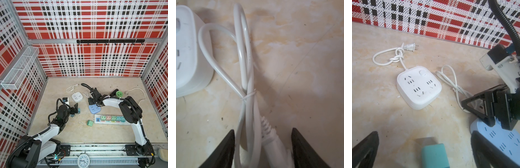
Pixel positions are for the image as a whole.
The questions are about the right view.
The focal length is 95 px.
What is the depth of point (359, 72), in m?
0.248
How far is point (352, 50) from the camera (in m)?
0.290
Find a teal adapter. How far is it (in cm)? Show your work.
Pixel: (434, 155)
Endpoints: (421, 156), (446, 155)
Size in pixels = sqrt((446 - 421)**2 + (156 - 155)**2) = 25 px
Real size ~ 4.3 cm
Distance = focal length * real size / size in pixels = 95 * 4.3 / 25 = 16.3 cm
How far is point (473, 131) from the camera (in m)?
0.091
